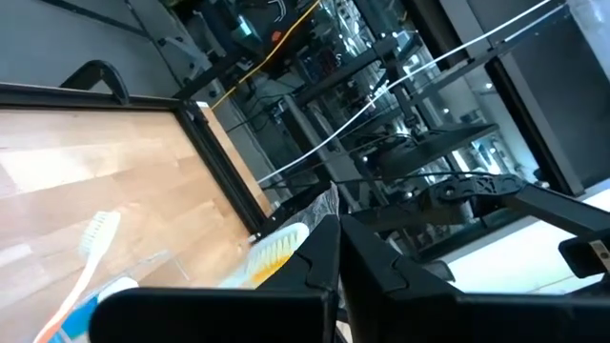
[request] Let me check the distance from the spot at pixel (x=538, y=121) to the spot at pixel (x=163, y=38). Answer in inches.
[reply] I get 139.0 inches.
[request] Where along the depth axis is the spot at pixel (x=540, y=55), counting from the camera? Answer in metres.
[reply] 2.709 metres or so.
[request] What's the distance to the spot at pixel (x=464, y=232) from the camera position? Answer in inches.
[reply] Roughly 131.5 inches.
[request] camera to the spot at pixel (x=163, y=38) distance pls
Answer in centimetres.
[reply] I'd estimate 272.5 centimetres.
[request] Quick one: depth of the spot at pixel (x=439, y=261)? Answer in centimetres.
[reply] Close to 314.9 centimetres.
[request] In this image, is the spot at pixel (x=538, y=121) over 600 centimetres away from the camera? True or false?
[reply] false
